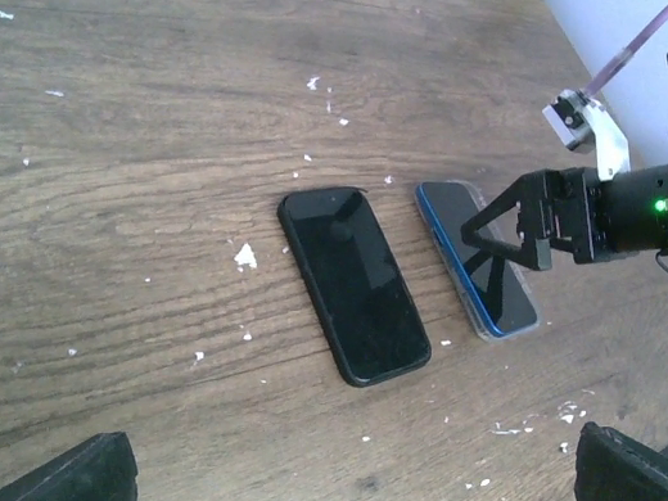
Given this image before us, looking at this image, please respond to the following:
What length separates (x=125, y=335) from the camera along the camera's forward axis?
0.292 m

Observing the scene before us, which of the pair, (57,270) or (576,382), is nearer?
(57,270)

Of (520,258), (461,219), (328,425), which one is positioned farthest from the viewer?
(461,219)

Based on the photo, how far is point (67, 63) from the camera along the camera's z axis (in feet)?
1.191

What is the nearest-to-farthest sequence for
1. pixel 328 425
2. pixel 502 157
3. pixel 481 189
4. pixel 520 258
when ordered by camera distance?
pixel 328 425
pixel 520 258
pixel 481 189
pixel 502 157

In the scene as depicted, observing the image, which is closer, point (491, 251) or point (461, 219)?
point (491, 251)

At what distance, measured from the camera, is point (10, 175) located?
1.013 feet

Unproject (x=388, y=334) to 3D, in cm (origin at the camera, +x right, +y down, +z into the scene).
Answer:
(3.9, 6.1, 35.9)

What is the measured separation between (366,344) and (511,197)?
14.4 cm

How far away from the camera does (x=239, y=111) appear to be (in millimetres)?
411

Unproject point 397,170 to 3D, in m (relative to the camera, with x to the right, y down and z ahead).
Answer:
(0.058, -0.072, 0.459)

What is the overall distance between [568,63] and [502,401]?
55.4 centimetres

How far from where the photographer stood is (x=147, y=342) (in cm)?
29.6

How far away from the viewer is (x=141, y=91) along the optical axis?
1.243ft

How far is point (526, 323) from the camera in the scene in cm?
41.7

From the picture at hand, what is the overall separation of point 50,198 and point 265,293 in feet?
0.470

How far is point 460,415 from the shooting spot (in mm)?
364

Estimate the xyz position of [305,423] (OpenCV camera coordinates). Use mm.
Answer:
(-18, 109, 312)

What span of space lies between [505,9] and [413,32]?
22.2 centimetres

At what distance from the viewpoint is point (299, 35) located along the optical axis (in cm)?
48.9

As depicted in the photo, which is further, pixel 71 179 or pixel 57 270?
pixel 71 179

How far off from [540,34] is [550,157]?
251 mm

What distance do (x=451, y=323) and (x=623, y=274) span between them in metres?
0.265
